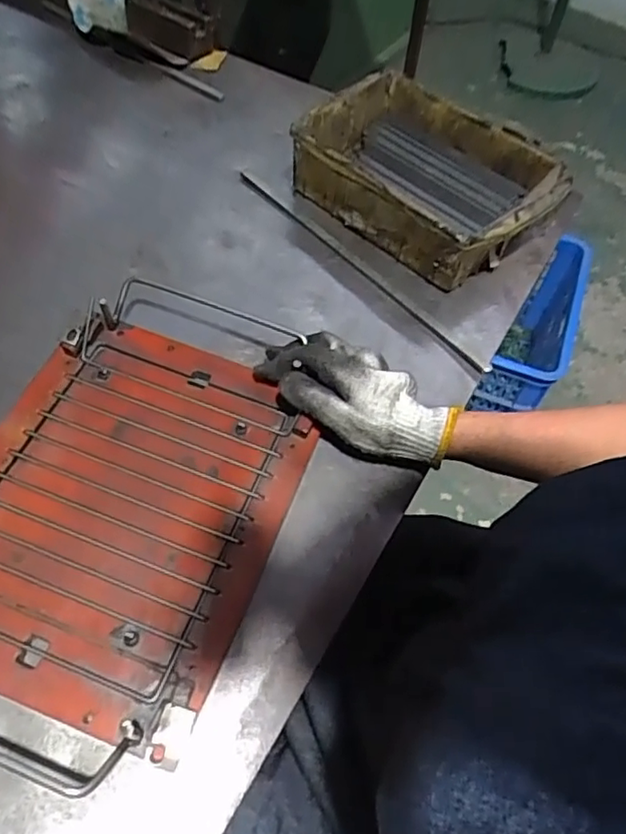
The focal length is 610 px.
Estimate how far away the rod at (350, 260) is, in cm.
63.8
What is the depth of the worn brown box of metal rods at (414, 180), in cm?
65.7
